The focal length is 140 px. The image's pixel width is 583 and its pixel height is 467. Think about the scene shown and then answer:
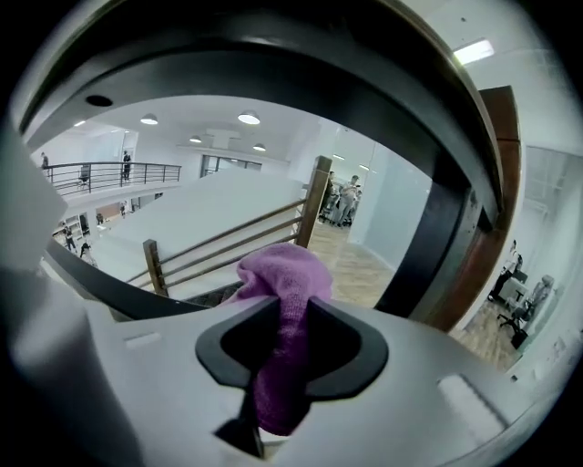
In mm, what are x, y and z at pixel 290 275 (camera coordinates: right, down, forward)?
(-4, 34, 101)

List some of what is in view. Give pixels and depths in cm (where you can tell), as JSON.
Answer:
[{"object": "purple cloth", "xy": [281, 278], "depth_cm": 10.1}, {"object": "rail", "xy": [383, 101]}]

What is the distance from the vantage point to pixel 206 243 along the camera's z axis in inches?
56.61

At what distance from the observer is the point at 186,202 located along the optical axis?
4.362 ft

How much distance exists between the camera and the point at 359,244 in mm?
2999

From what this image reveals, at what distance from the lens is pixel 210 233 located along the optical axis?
1.454m

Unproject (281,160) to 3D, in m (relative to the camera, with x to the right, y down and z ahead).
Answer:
(-0.663, -3.431, 6.373)

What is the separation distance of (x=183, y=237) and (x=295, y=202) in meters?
1.444

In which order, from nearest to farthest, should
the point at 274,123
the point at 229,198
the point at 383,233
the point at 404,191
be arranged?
the point at 229,198
the point at 404,191
the point at 383,233
the point at 274,123

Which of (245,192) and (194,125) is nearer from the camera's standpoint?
(245,192)

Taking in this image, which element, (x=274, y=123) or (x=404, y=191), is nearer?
(x=404, y=191)

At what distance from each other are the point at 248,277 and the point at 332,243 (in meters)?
2.712

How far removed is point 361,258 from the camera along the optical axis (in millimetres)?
2317

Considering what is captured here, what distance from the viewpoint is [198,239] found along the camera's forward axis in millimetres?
1454

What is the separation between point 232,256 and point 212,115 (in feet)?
19.346

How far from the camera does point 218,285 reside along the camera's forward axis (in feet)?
5.375

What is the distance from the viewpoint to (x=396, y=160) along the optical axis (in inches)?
89.31

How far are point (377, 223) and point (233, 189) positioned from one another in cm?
281.1
